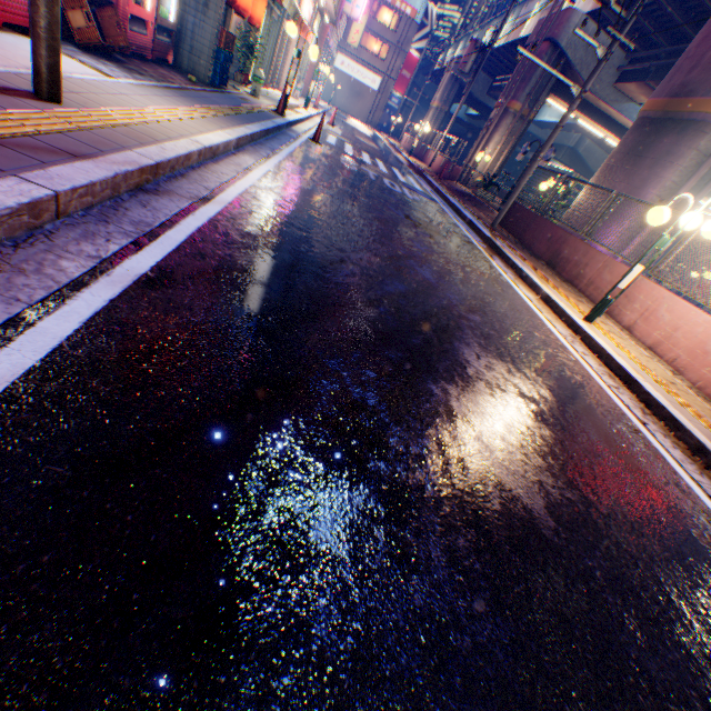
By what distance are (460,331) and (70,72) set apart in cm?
569

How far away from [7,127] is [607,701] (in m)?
4.75

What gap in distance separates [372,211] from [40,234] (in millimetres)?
5616

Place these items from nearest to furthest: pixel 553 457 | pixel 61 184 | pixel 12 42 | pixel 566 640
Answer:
pixel 566 640, pixel 61 184, pixel 553 457, pixel 12 42

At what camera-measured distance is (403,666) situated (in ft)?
4.02

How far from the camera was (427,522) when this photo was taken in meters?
1.74

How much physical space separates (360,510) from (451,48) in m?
57.9

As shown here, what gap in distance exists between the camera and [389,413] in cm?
227

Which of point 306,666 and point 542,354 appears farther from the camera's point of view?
point 542,354

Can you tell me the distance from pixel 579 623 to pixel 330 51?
42.0m

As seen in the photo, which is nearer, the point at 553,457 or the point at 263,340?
the point at 263,340

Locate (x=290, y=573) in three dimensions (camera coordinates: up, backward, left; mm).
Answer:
(-796, -1297, 237)

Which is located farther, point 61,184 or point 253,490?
point 61,184

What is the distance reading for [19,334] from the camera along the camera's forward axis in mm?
1565

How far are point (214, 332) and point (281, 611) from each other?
4.92 feet

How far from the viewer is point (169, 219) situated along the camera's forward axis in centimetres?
299

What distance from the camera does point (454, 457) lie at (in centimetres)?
222

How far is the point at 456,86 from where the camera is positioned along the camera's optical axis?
36969mm

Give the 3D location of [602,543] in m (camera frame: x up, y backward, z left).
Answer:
(-1.16, -2.19, -1.52)

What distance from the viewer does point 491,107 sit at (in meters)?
37.8

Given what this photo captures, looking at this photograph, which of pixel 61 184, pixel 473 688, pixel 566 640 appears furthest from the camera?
pixel 61 184

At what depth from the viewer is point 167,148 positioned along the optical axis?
12.3ft

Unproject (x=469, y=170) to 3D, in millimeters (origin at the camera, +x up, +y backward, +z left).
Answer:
(11861, -22797, -7302)
